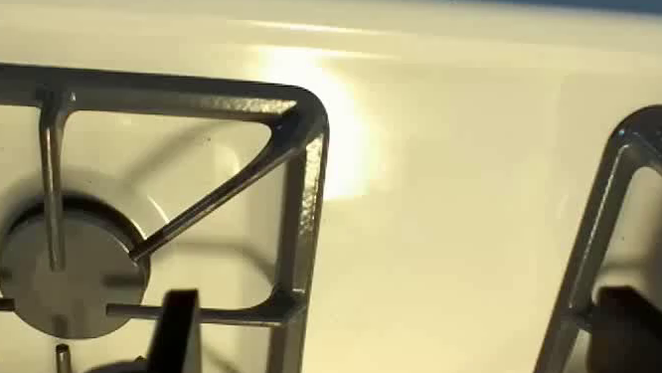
1. Who's closer to the camera, the surface at (525, 330) or the surface at (14, 59)? Use a full sentence.
Of the surface at (525, 330) and the surface at (14, 59), the one in front from the camera's view is the surface at (14, 59).
2. If I'm looking through this camera, how far away is the surface at (179, 83)? Tell me briefly.
The surface at (179, 83) sits 0.349 m from the camera.
3. From this vantage point, how far off is the surface at (289, 109)? Use a full sentence.
Judging by eye, the surface at (289, 109) is 0.359 m from the camera.
4. How far off is the surface at (129, 108) from whoever took this picture? Use a full sentence.
The surface at (129, 108) appears at a camera distance of 0.351 m.
